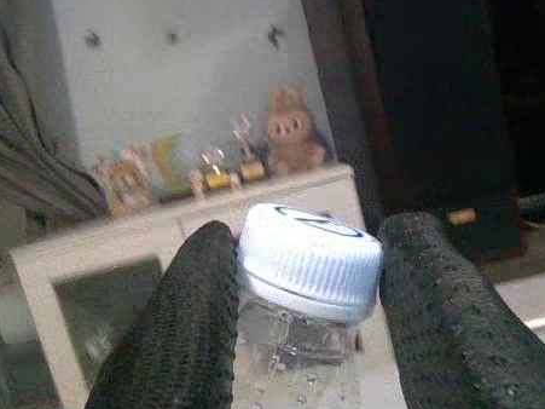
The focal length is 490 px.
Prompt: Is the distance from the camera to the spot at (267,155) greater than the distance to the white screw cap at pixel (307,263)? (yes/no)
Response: yes

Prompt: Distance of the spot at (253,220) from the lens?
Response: approximately 10.1 centimeters

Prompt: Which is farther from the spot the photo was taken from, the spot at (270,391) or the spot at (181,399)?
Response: the spot at (270,391)

